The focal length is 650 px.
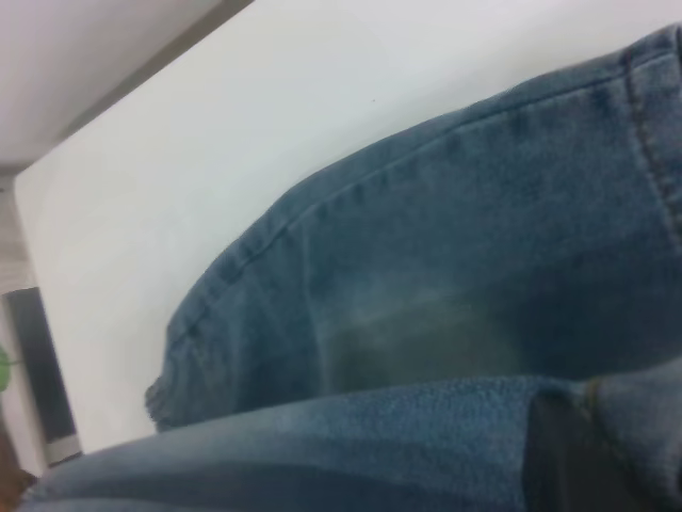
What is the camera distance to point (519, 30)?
260mm

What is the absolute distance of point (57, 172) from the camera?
2.127 feet

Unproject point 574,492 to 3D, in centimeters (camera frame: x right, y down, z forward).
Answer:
(3.3, 3.1, 8.9)

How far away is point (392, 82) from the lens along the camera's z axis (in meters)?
0.31

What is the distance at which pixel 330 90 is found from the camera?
344 millimetres

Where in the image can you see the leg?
[480,267]

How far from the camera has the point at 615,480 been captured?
93 mm

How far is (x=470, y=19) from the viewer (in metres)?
0.27

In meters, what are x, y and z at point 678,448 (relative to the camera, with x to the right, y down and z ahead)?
(0.054, 0.030, 0.104)

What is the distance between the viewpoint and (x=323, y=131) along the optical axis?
35.5cm

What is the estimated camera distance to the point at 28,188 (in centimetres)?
71.7
